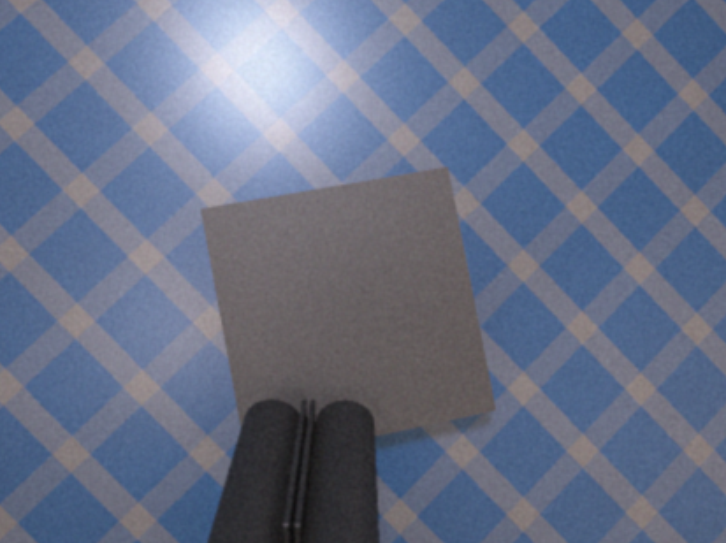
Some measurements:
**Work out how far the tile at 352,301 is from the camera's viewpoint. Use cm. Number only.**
14.5

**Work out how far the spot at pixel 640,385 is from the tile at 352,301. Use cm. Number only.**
8.7

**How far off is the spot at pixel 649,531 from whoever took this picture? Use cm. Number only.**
15.8

